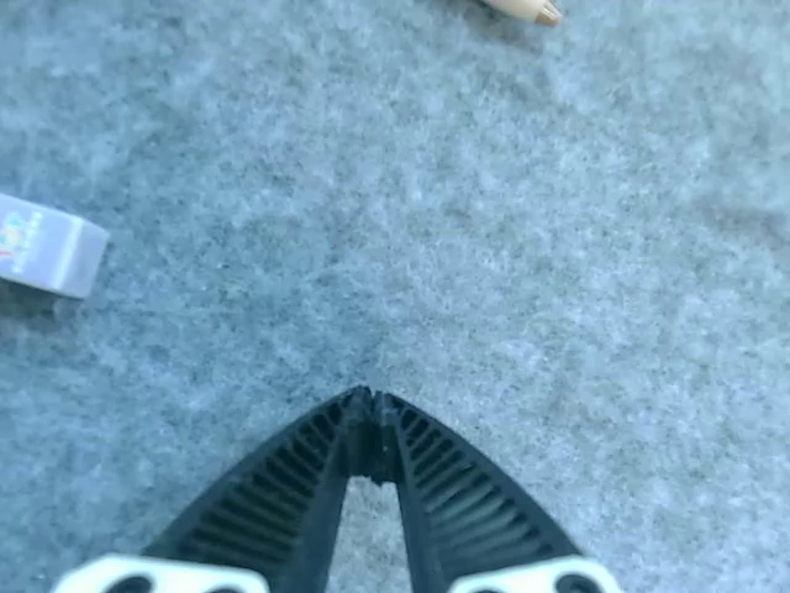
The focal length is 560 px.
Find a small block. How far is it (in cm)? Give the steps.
Position in the image: (48, 245)
Opposite edges: (33, 287), (56, 211)
Span in pixels = √((56 - 33)² + (287 - 211)²) = 79 px
Actual span ≈ 1.6 cm
Distance = focal length × actual span / span in pixels = 560 × 1.6 / 79 = 11.3 cm
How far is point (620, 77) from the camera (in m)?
0.15
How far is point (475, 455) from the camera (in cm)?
10.1
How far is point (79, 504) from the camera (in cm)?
12.1
